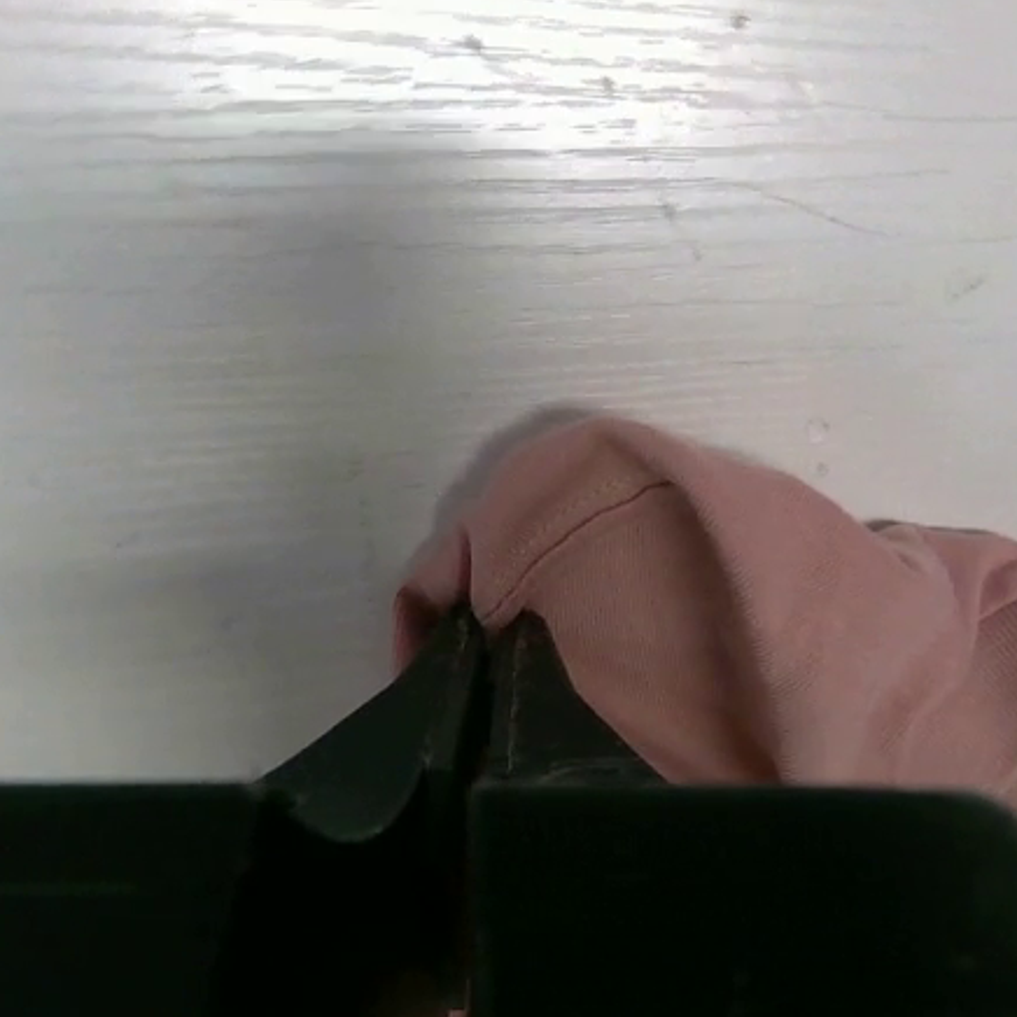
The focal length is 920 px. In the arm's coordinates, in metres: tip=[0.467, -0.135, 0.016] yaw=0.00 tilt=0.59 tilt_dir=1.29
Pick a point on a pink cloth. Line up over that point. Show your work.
Pink cloth: at (761, 637)
Where the gripper would land: (495, 634)
Offset right in the picture ≈ 0.039 m
Offset up in the picture ≈ 0.003 m
Picture right, in the arm's axes = (cos(yaw), sin(yaw)) = (cos(0.00), sin(0.00)) = (1.000, 0.000)
Picture up, in the arm's axes = (-sin(yaw), cos(yaw)) = (0.000, 1.000)
Move = offset right × picture right + offset up × picture up = 0.039 × (1.000, 0.000) + 0.003 × (0.000, 1.000) = (0.039, 0.003) m
Target = tip + move = (0.467, -0.135) + (0.039, 0.003) = (0.506, -0.132) m
Distance to move = √(0.039² + 0.003²) = 0.039 m
Lined up to begin with (within 0.02 m)? 0.039 ≥ 0.02, so no
